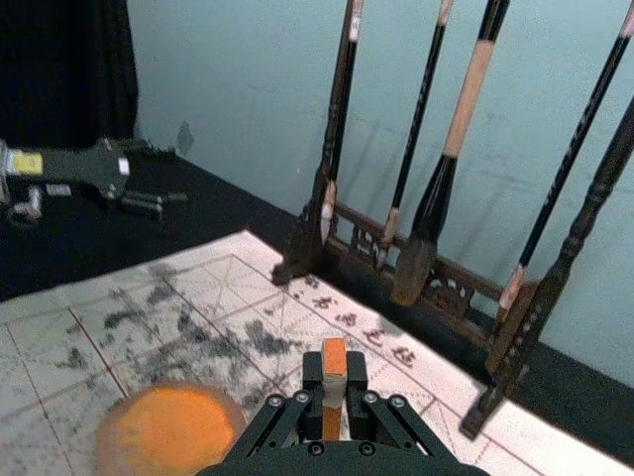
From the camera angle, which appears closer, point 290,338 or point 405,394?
point 405,394

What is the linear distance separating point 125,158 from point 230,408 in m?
0.26

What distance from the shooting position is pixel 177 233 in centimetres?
53.9

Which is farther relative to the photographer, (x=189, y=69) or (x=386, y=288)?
(x=189, y=69)

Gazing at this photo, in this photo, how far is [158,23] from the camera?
775mm

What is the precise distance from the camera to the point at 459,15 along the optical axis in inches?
16.20

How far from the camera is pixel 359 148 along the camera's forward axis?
1.750 ft

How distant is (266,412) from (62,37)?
3.124ft

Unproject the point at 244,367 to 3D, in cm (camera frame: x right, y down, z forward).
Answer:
(-6.2, 11.5, 34.5)

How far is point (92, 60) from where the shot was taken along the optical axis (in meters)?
0.81

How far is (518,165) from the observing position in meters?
0.41

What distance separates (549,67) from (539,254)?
18.5cm

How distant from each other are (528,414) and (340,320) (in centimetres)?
19.0

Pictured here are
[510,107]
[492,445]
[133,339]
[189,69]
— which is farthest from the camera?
[189,69]

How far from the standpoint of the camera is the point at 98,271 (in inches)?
17.29

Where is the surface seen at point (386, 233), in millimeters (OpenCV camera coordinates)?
(69, -4, 372)

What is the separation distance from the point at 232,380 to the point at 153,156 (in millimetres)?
245

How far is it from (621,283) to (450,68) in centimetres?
27.8

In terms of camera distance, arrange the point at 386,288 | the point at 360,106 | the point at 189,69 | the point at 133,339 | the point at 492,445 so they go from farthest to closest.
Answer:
the point at 189,69 → the point at 360,106 → the point at 386,288 → the point at 133,339 → the point at 492,445

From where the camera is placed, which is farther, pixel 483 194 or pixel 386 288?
pixel 386 288

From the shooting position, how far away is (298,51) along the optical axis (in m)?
0.56

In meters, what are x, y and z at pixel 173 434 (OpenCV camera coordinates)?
(-0.096, 0.134, 0.264)

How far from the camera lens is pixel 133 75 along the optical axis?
0.87 metres
